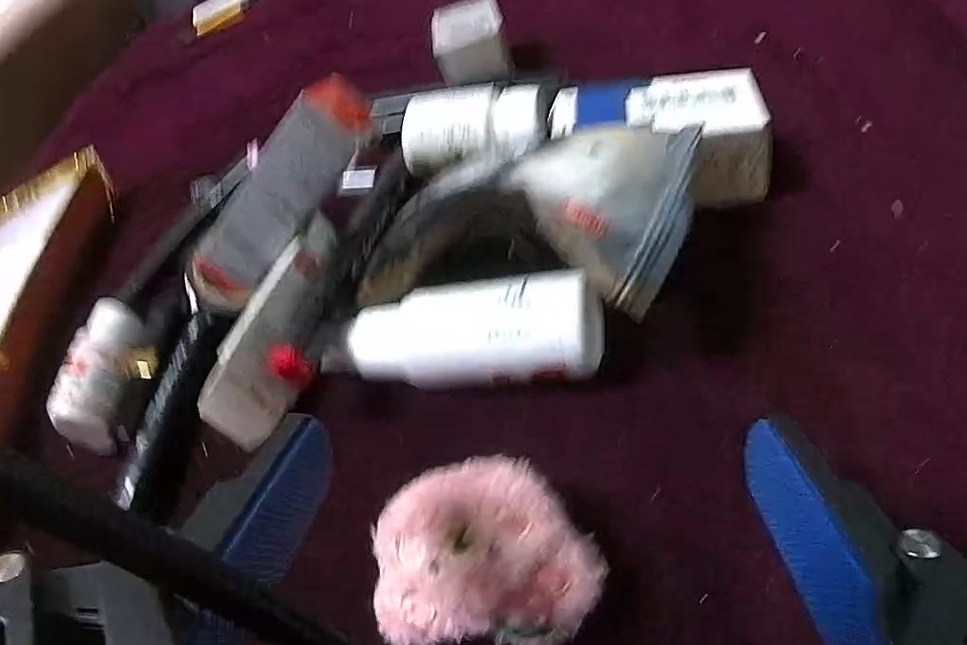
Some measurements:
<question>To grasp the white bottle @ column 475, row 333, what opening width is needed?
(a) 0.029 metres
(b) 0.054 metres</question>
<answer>a</answer>
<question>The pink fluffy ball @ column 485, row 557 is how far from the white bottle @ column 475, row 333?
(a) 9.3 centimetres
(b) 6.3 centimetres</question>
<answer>b</answer>
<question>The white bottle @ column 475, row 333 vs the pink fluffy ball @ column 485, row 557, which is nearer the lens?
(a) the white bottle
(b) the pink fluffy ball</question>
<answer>b</answer>
